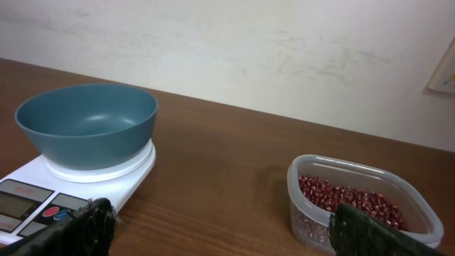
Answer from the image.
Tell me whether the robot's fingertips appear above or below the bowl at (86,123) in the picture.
Below
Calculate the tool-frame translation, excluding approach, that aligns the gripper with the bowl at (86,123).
Left 230 millimetres, down 79 millimetres
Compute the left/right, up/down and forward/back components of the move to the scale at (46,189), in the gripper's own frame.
Left 221 millimetres, down 115 millimetres, forward 151 millimetres
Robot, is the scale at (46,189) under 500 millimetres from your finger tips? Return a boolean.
True
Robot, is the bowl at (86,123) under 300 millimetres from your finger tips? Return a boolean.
False
